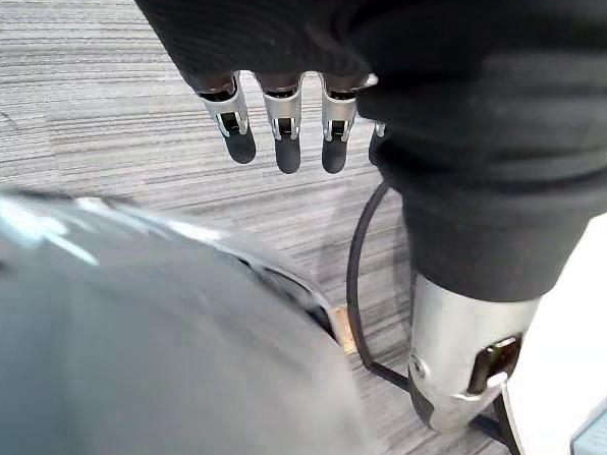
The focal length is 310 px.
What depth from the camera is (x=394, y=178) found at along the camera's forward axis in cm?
6.6

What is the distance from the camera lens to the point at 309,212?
65.2 centimetres

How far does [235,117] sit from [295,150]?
4.9 centimetres

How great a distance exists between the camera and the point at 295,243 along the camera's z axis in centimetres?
63.7

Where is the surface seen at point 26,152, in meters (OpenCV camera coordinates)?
(-0.423, -0.115, 0.502)

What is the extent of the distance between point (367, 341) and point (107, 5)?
79.4 centimetres

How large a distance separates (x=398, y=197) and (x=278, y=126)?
600mm

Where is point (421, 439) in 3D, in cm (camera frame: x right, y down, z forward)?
(28.8, 51.8, 71.6)

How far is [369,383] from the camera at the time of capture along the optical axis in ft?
2.218

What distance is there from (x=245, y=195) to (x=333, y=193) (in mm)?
189

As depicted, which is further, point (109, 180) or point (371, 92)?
point (109, 180)

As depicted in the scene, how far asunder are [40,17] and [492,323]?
734 millimetres

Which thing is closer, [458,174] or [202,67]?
[458,174]

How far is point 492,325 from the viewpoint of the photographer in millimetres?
66

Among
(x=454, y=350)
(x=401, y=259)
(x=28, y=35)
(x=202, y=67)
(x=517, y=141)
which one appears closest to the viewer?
(x=517, y=141)

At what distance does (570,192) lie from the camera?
1.97 inches

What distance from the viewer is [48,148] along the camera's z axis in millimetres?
511

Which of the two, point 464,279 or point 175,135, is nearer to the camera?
point 464,279

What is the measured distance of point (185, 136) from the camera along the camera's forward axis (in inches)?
22.81

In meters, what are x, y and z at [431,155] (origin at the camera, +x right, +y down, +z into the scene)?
(0.024, -0.014, 0.057)

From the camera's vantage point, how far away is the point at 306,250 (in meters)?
0.644

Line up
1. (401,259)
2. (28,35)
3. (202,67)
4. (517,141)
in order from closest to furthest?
(517,141) < (202,67) < (28,35) < (401,259)
